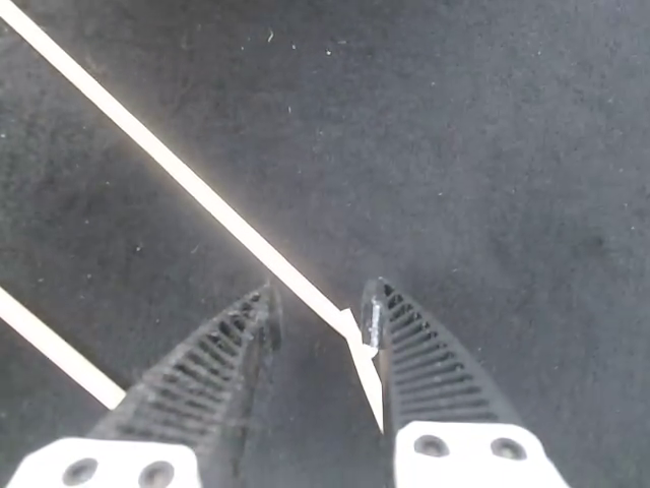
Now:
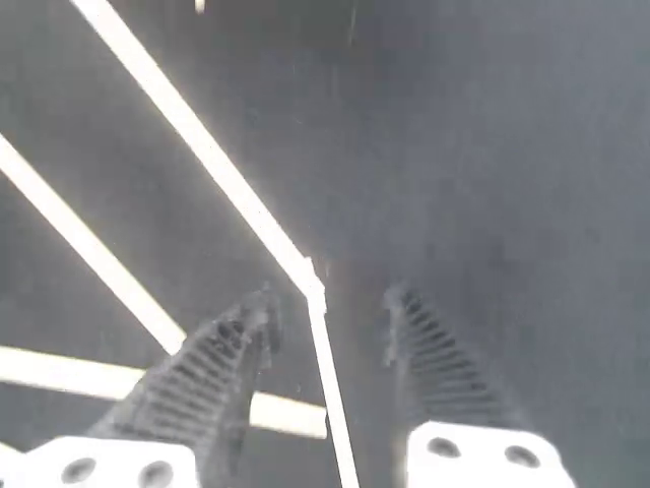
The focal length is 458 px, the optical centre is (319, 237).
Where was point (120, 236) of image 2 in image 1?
[76, 321]
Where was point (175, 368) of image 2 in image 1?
on the gripper
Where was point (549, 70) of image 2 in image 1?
[585, 33]
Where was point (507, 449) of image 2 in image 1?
on the gripper
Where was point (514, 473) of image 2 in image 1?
on the gripper
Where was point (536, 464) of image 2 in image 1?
on the gripper
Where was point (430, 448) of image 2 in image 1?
on the gripper
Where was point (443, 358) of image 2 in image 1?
on the gripper
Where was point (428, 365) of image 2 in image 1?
on the gripper
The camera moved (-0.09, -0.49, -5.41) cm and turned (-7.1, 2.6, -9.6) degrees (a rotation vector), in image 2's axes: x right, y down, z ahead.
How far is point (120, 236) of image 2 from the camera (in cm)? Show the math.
In image 1: (76, 321)
Lens distortion: small
Corrected for the turn = (76, 321) rotated by (7.1, -2.6, 9.6) degrees = (45, 221)
Disparity in x = 45 - 120 = -75 px
Pixels from centre = 45 - 319 = -274 px
Depth = (focal length * move right - pixels from centre * move ahead) / disparity = (458 * (-0.09) - (-274) * (-5.41)) / (-75) = (-41.22 - 1482.34) / (-75) = -1523.56 / (-75) = 20.3 cm
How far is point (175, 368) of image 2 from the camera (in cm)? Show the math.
In image 1: it moves with the camera, so can't triangulate
Depth by eye ~ 9.9 cm
